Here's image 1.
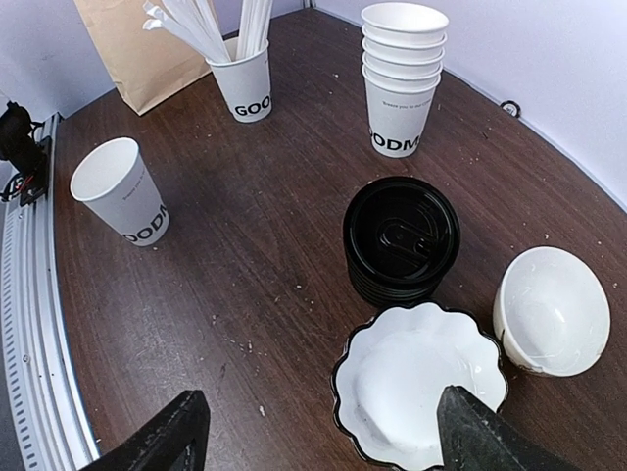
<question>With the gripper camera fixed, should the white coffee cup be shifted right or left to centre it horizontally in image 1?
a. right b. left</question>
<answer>a</answer>
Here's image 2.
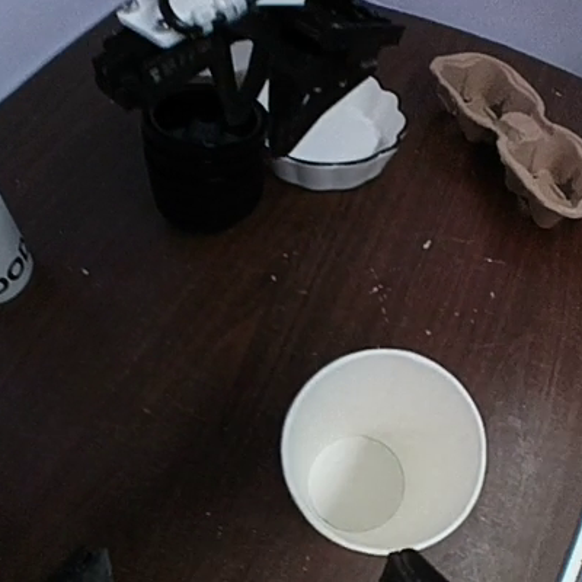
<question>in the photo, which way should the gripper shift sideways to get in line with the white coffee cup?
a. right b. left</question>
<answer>a</answer>
